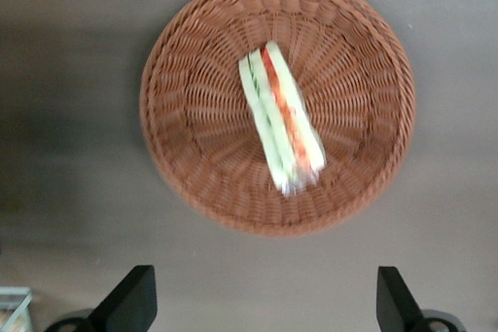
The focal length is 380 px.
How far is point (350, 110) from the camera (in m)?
0.45
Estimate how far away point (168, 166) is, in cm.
42.4
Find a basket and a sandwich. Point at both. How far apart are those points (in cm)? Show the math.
Basket: pixel (194, 39), depth ≈ 39.4 cm
Sandwich: pixel (279, 118), depth ≈ 36.5 cm
Offset across the image ≈ 12.5 cm
Depth offset = 39.4 - 36.5 = 2.9 cm
Distance = √(offset across the image² + depth offset²) = √(12.5² + 2.9²) = 12.8 cm
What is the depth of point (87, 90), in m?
0.43
